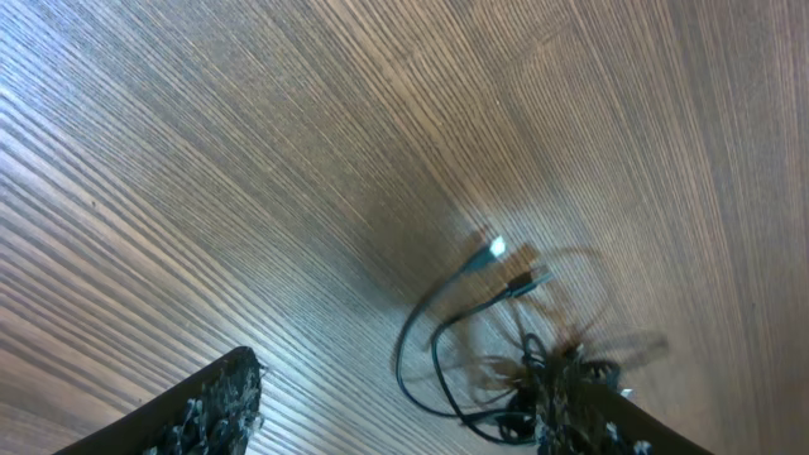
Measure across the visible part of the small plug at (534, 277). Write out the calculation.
Real span ~ 3.1 cm
Edges: (510, 290), (550, 270)
Span in pixels = sqrt((550 - 510)**2 + (290 - 270)**2) = 45 px
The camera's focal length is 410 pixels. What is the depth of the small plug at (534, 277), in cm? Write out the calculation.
Distance = focal length * real span / span in pixels = 410 * 3.1 / 45 = 28.2 cm
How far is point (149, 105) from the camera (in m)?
0.178
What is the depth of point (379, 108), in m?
0.203
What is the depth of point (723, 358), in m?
0.392
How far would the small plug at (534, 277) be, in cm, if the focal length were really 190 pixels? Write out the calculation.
Distance = focal length * real span / span in pixels = 190 * 3.1 / 45 = 13.1 cm
